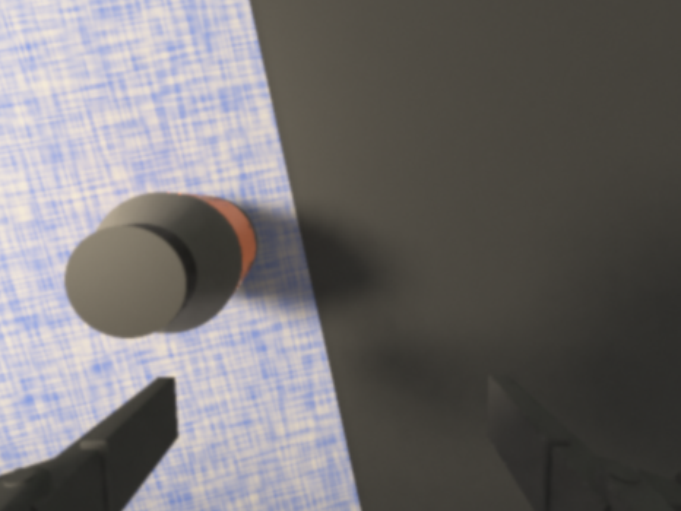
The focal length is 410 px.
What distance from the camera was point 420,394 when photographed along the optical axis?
240 mm

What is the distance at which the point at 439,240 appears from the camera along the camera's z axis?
9.02 inches

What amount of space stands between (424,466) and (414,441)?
0.018m

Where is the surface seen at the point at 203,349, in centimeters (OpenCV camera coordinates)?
(-7.3, 5.1, 22.1)

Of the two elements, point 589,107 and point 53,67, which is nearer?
point 53,67

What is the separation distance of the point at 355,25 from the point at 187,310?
0.166m

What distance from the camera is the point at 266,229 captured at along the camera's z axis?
21.7 cm

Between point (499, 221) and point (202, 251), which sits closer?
point (202, 251)

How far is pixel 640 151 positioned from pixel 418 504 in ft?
0.803

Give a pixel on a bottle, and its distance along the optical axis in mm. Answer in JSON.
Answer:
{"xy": [161, 266], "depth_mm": 108}

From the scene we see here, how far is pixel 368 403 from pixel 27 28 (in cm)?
25.4

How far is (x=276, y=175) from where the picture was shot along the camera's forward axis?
0.214 meters

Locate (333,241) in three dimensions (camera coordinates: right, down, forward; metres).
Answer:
(-0.004, -0.007, 0.223)

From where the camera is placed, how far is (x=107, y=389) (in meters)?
0.219

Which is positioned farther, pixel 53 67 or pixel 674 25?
pixel 674 25

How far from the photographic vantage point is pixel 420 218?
22.6 cm

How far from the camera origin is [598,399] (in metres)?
0.253

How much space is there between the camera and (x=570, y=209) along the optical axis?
23.5 cm
